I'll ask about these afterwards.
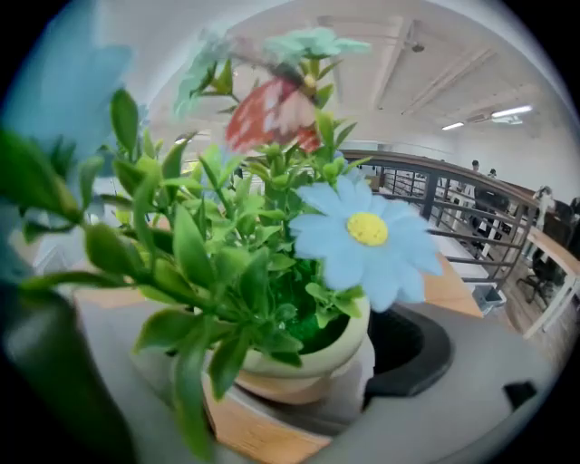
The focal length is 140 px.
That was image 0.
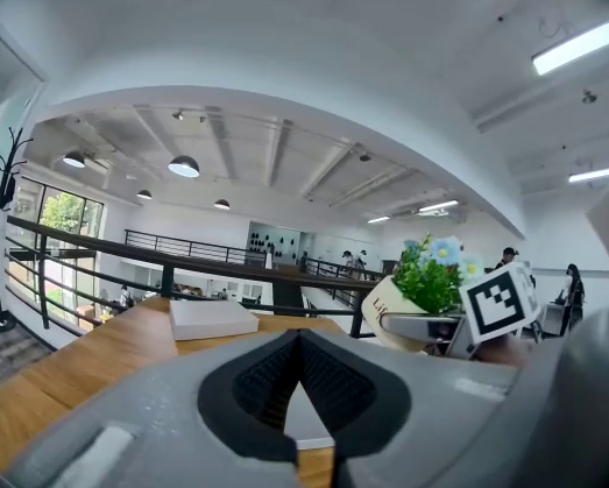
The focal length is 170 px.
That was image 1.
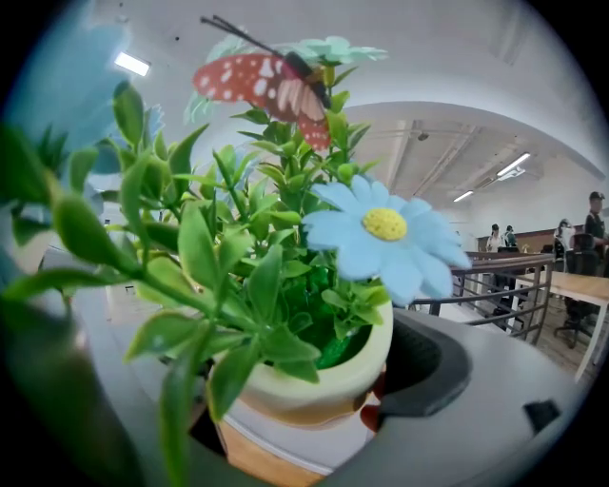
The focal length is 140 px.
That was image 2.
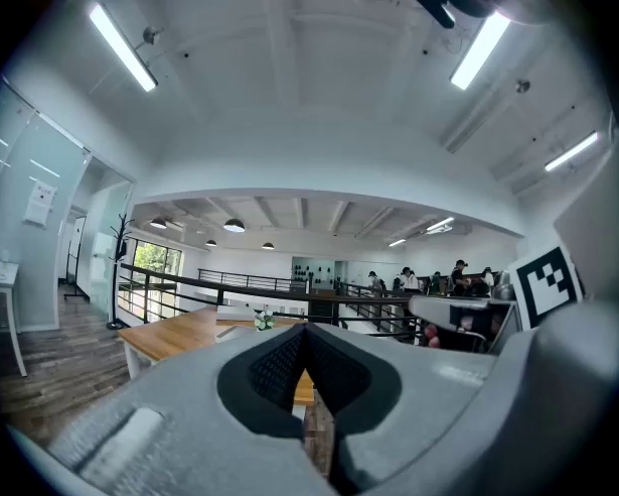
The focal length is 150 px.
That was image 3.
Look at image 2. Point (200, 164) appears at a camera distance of 1.72 meters.
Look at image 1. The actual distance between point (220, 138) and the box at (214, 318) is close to 4.97 meters.
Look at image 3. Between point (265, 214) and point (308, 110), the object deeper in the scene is point (265, 214).
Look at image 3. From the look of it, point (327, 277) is 8.14 meters from the camera.
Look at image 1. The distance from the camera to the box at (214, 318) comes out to 0.61 meters.
